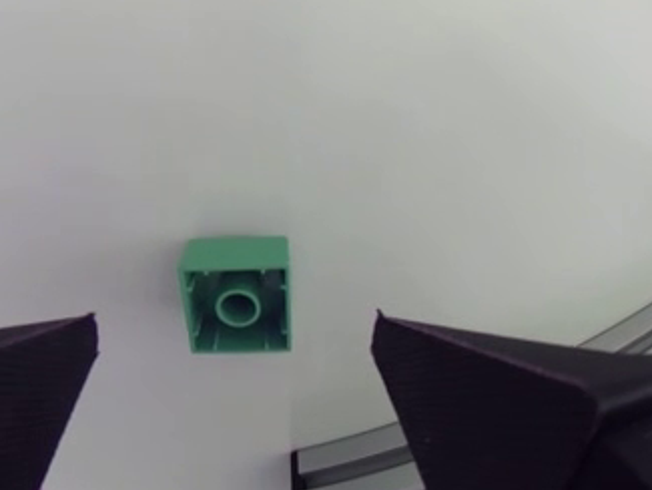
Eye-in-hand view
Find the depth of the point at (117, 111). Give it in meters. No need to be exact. 0.15
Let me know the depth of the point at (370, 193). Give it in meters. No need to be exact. 0.18
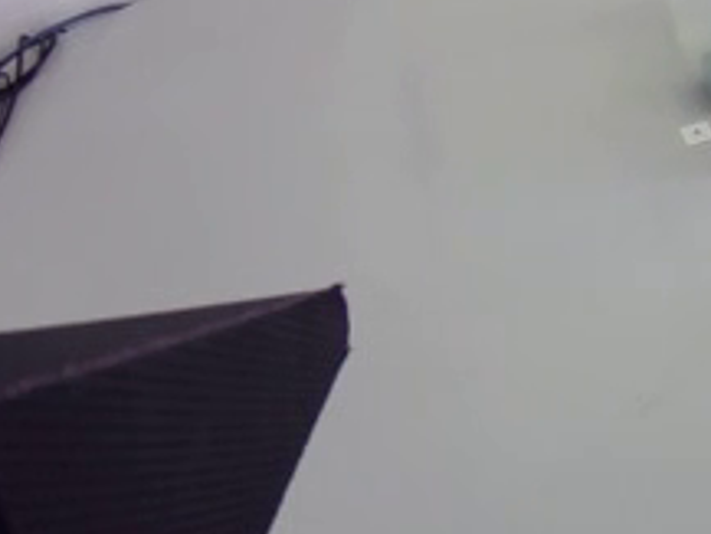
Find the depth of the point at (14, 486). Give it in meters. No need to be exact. 0.05
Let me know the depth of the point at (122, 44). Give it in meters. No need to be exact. 0.70
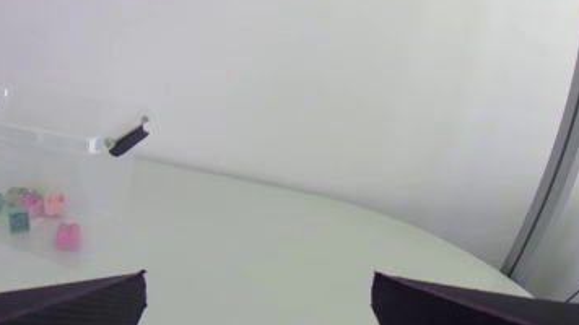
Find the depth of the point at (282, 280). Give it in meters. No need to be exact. 0.48
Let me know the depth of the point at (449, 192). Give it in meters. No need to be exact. 0.84
